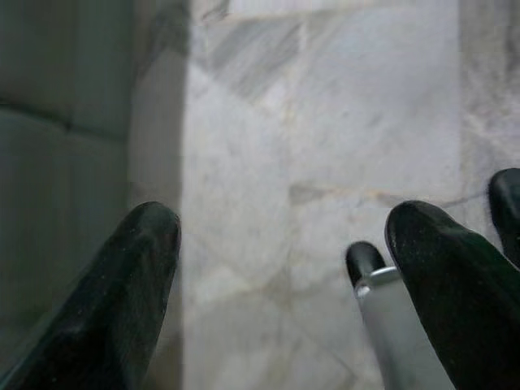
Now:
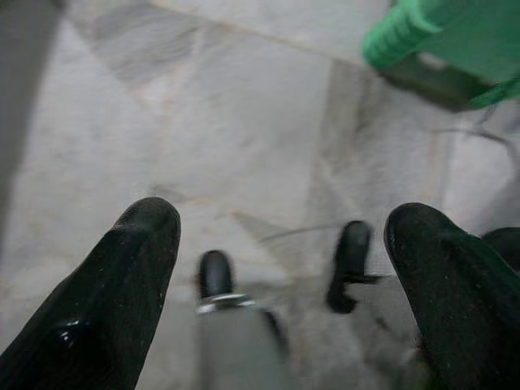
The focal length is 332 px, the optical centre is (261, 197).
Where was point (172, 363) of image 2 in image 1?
[345, 359]
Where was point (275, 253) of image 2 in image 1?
hidden
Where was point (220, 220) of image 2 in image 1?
[364, 207]
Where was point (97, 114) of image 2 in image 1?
[229, 132]
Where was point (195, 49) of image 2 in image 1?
[302, 44]
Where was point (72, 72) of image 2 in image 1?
[204, 103]
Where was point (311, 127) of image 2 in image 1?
[447, 83]
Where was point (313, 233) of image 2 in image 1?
[477, 202]
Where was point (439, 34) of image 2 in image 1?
out of view
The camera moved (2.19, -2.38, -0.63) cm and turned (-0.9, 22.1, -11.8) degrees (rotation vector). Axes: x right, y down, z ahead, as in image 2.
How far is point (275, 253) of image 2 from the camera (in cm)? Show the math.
Same point in image 1: hidden, so can't triangulate
Depth by eye ≈ 68.2 cm
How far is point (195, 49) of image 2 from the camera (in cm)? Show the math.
Same point in image 1: (302, 44)
Lens distortion: small
Without the rotation = (302, 44) rotated by (0.9, -22.1, 11.8) degrees = (205, 35)
Disparity in y = 35 − 49 = -14 px
Pixels from centre = 35 − 197 = -162 px
Depth = (focal length × move down − pixels from centre × move ahead) ÷ disparity = (332 × (-2.38) − (-162) × (-0.63)) ÷ (-14) = (-790.16 − 102.06) ÷ (-14) = -892.22 ÷ (-14) = 63.7 cm
